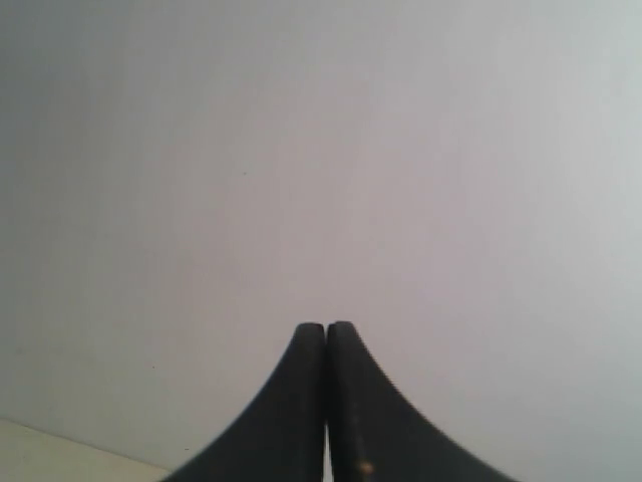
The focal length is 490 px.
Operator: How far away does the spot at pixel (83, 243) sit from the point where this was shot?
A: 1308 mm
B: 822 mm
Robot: B
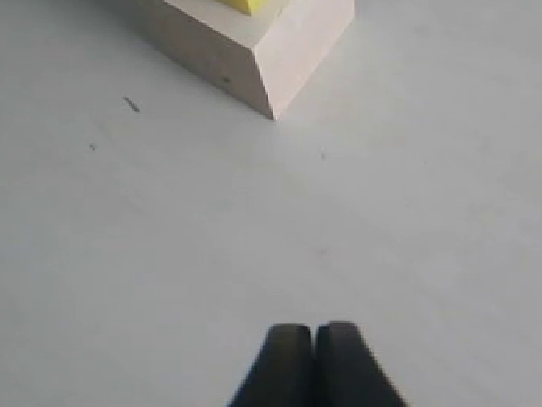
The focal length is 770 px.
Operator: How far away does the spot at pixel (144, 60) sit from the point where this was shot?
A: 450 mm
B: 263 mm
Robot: A
